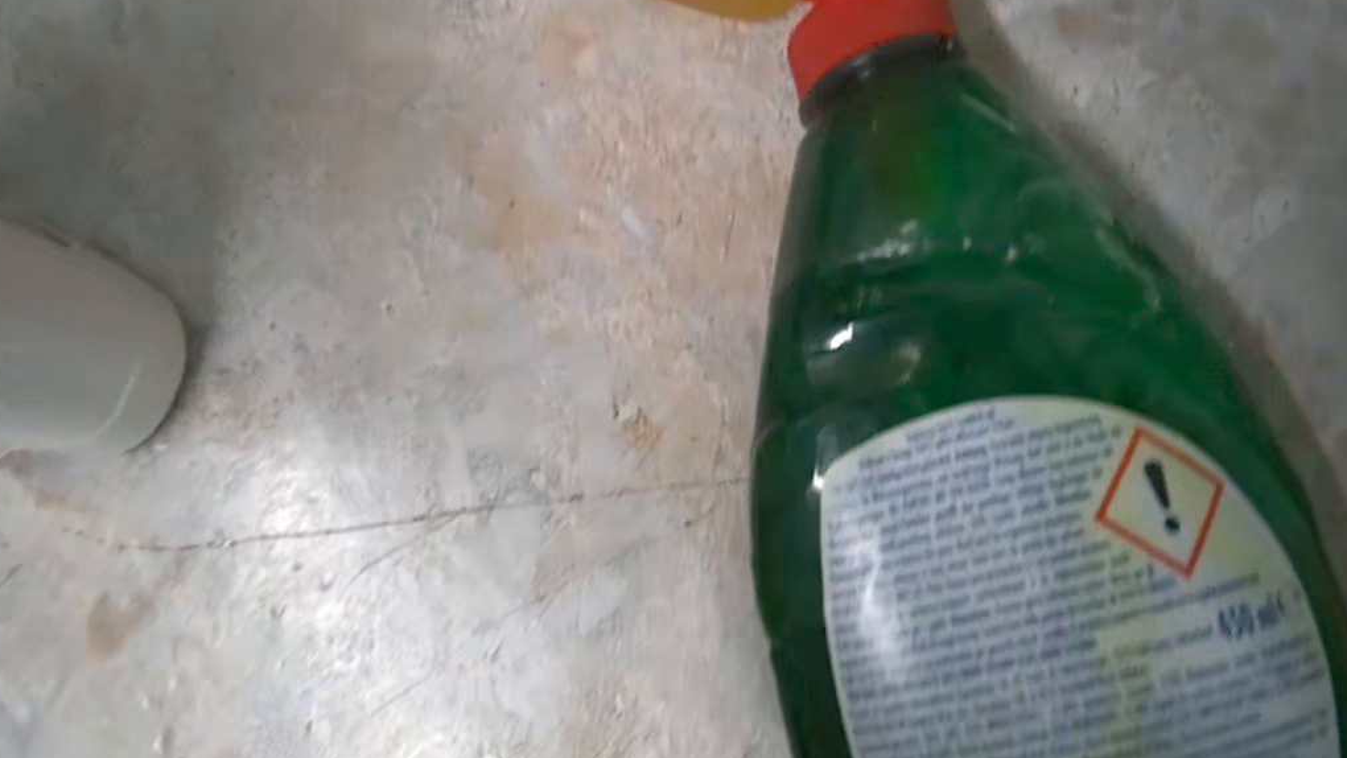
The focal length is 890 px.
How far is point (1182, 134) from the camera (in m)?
0.184
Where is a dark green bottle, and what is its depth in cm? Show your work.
Pixel: (1013, 338)
Edges: (772, 672), (1319, 527)
Size in the image = √((1319 − 772)² + (672 − 527)²) = 566 px
True size ≈ 8.9 cm
Depth = focal length × true size / size in the image = 890 × 8.9 / 566 = 14.0 cm
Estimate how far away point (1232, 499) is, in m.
0.136
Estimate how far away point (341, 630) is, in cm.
19.1
